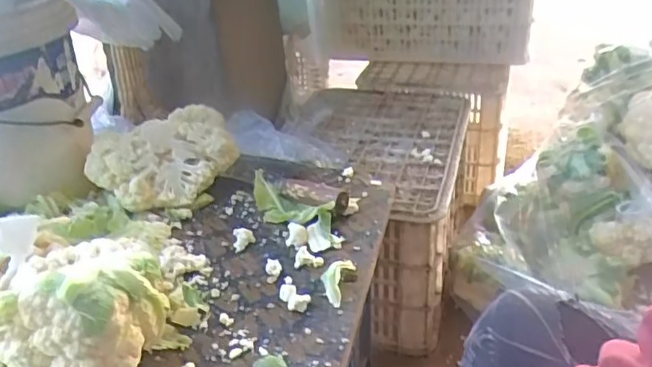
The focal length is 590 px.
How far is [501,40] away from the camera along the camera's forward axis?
1244 millimetres

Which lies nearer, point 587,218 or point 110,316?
point 110,316

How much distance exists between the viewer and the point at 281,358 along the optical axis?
516 millimetres

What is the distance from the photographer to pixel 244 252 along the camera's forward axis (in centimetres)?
65.0

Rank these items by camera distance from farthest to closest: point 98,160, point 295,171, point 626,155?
point 626,155 > point 295,171 > point 98,160

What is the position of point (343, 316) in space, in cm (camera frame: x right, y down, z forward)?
(1.7, 12.7, 56.4)

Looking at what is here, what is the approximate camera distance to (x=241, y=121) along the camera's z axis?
0.860 m

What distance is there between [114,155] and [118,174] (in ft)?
0.079

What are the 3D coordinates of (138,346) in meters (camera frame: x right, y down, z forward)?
(-0.148, 0.129, 0.467)

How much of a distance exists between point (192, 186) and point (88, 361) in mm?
309

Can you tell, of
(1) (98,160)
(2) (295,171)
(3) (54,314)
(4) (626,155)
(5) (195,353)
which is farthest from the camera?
(4) (626,155)

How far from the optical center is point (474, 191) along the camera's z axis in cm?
137.8

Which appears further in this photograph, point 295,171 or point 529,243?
point 529,243

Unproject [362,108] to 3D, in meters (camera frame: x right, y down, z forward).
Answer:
(0.071, -0.145, 1.139)

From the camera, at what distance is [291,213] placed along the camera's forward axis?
68.7 centimetres

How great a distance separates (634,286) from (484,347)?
2.577ft

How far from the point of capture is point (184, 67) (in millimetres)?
927

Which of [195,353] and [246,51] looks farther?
[246,51]

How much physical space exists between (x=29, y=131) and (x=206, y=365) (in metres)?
0.318

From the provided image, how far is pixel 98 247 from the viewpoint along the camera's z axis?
1.764ft

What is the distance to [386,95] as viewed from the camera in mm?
1177

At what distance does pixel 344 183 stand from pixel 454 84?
0.559 metres

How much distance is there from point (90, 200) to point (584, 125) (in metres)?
0.895
